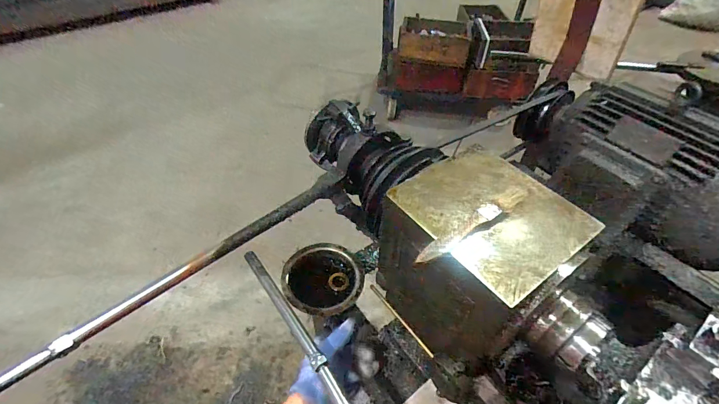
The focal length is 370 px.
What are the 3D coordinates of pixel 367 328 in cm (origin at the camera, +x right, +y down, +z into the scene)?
(1.4, 20.4, 58.8)

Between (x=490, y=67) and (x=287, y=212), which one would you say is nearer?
(x=287, y=212)

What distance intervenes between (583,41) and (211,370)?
1399 mm

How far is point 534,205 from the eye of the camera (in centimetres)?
39.0

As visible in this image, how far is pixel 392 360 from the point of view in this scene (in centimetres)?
57.8

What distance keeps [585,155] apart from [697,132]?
14.6 cm

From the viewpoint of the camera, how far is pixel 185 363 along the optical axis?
1.269 meters

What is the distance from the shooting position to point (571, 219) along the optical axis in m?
0.377

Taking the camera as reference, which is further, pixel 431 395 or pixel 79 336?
pixel 431 395

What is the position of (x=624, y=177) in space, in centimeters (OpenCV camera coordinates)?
(36.1, -3.3, 49.7)

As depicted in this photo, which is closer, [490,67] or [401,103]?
[490,67]

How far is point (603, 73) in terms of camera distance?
2.536 ft

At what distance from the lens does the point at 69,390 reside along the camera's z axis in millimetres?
1121

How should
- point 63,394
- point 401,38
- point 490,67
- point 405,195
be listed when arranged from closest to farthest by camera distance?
1. point 405,195
2. point 63,394
3. point 490,67
4. point 401,38

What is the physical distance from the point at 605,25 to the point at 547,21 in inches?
4.84

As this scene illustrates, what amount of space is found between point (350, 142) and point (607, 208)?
0.377 m

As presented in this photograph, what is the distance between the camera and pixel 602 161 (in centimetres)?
51.3

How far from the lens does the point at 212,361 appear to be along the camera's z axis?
4.121 ft

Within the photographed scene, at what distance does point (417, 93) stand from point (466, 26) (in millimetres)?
431

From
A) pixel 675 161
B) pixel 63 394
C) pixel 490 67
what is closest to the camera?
pixel 675 161

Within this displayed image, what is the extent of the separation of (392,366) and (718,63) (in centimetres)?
120.9

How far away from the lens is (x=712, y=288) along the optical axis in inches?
26.10

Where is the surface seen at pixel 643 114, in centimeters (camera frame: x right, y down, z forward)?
(41.8, -12.9, 53.7)
